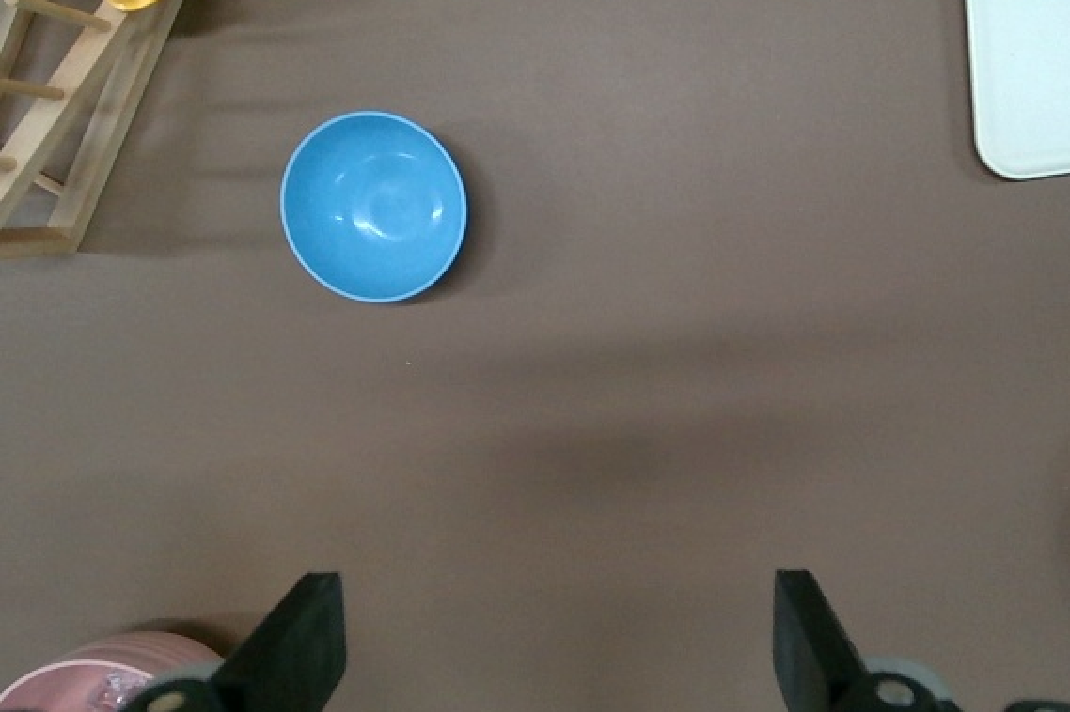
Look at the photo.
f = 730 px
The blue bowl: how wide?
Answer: around 132 millimetres
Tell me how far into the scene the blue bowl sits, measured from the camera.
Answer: around 553 millimetres
